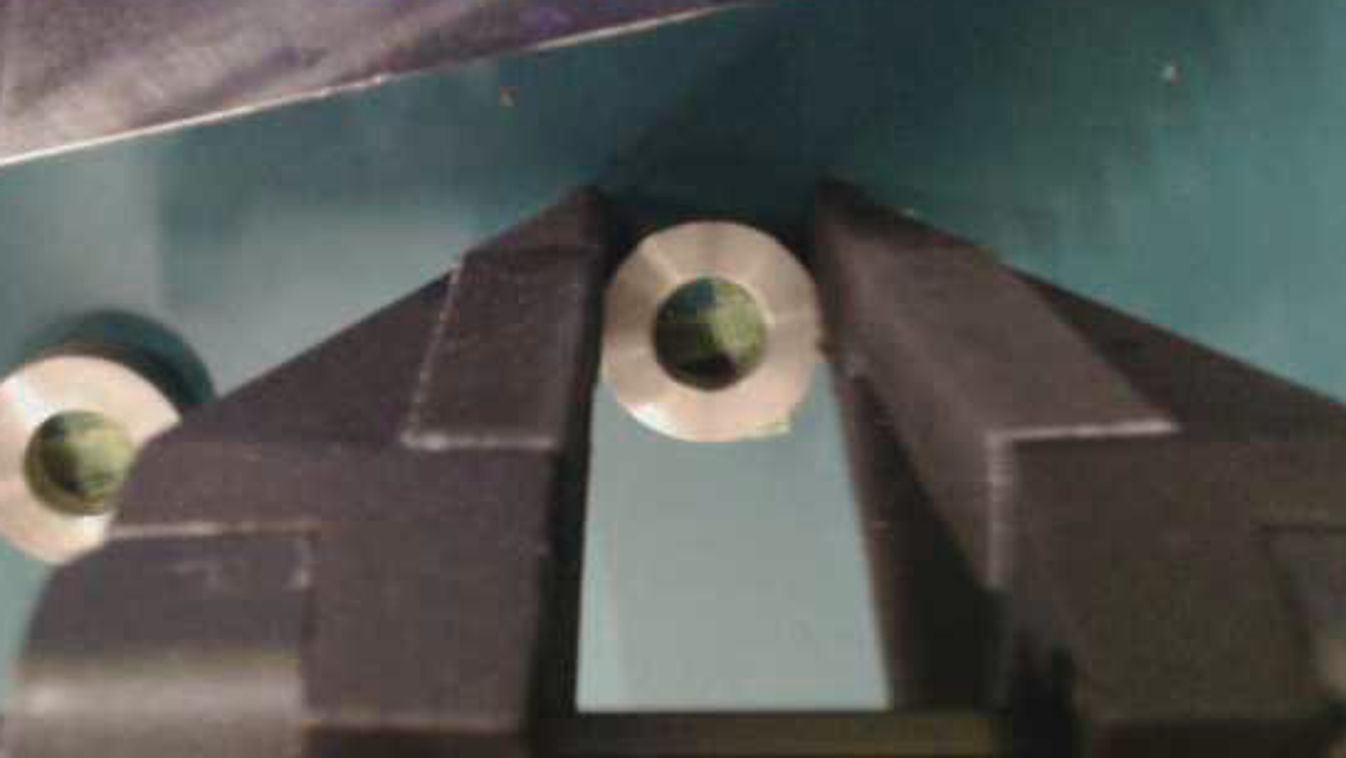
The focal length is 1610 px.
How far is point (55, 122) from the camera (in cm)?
14.2
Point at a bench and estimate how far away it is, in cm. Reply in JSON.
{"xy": [1211, 67], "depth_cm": 16.6}
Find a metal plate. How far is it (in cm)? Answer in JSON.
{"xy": [324, 67], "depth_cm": 14.1}
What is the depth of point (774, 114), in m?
0.166
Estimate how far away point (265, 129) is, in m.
0.166
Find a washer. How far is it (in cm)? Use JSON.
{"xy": [710, 332], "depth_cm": 17.1}
